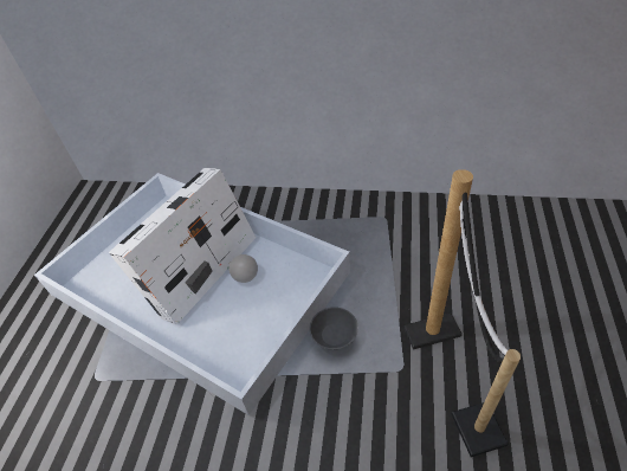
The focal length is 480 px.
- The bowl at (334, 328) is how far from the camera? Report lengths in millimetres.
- 1045 millimeters
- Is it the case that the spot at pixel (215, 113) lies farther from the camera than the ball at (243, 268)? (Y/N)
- Y
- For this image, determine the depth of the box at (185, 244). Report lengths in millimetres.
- 1055 millimeters
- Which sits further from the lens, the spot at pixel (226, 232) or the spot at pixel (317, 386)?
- the spot at pixel (226, 232)
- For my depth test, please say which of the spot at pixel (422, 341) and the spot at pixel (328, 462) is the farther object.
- the spot at pixel (422, 341)
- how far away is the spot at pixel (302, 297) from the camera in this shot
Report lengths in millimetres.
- 1108 millimeters
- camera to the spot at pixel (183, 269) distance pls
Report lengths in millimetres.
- 1062 millimeters
